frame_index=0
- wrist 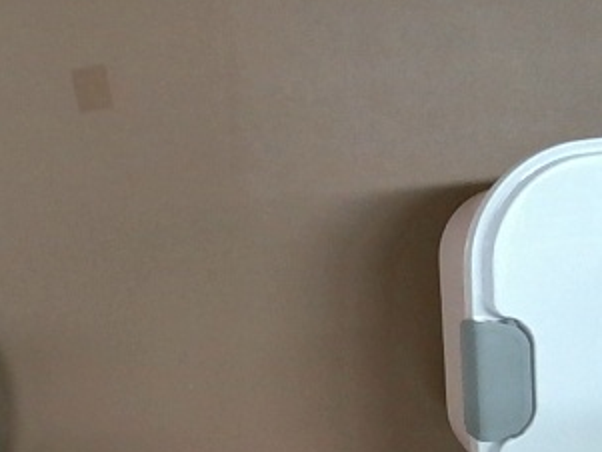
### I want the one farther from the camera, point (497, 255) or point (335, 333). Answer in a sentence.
Point (335, 333), it's more distant.

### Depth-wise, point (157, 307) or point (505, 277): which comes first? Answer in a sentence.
Pretty sure it's point (505, 277).

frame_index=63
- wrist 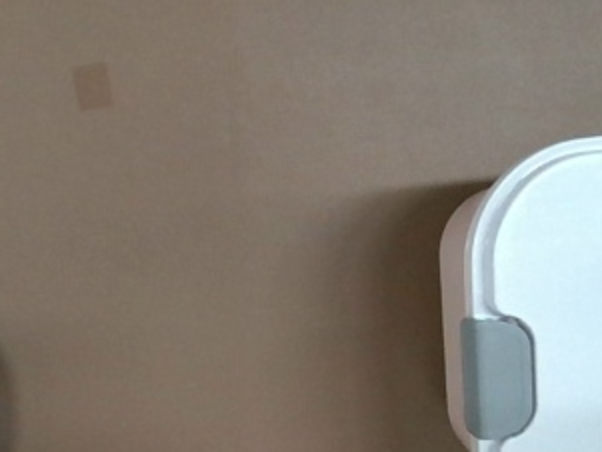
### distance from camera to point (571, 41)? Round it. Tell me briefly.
Around 58 centimeters.

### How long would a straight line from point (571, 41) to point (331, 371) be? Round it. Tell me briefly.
Best guess: 28 centimeters.

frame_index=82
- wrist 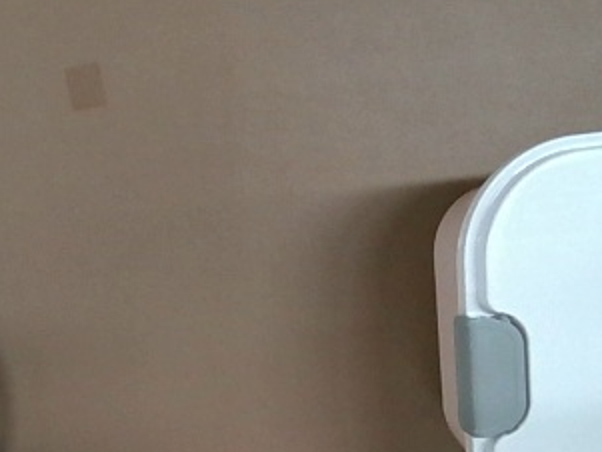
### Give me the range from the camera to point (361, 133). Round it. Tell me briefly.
Roughly 56 centimeters.

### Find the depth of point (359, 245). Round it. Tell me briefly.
56 centimeters.

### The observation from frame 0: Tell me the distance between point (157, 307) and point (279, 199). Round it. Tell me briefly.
Straight line: 11 centimeters.

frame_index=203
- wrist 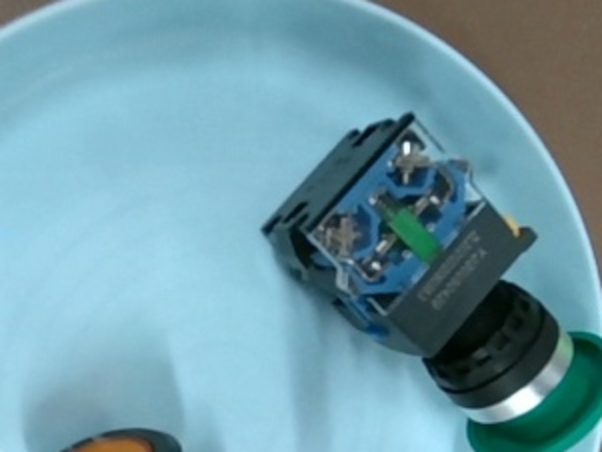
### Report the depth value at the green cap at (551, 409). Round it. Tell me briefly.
Approximately 18 centimeters.

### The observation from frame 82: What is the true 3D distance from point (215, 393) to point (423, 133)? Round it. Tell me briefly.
Just about 23 centimeters.

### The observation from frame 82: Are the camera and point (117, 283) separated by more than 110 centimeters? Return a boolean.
False

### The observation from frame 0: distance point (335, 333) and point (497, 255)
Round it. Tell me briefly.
About 18 centimeters, straight-line.

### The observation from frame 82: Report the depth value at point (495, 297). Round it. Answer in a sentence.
That's 41 centimeters.

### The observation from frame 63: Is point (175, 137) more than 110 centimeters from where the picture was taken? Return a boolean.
False

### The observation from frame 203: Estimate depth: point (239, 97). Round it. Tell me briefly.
About 17 centimeters.

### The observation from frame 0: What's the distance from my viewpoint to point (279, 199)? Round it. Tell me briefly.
Roughly 55 centimeters from the viewpoint.

